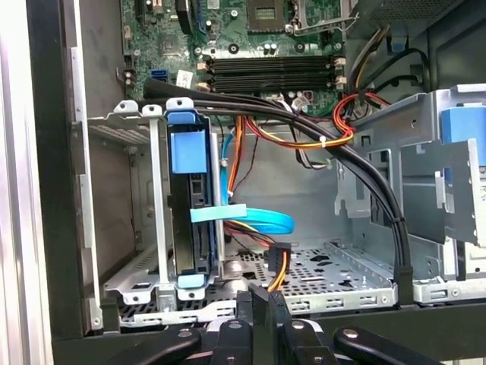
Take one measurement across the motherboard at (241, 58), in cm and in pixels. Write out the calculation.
Real size ≈ 22.6 cm
Opposite edges: (124, 58), (333, 58)
Size in pixels = 333 - 124 = 209 px
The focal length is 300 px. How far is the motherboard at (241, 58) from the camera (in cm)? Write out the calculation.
Distance = focal length * real size / size in pixels = 300 * 22.6 / 209 = 32.4 cm
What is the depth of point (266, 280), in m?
0.252
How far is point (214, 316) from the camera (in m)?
0.187
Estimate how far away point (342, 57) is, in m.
0.329
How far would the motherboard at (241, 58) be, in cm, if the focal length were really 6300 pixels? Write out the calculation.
Distance = focal length * real size / size in pixels = 6300 * 22.6 / 209 = 681.2 cm
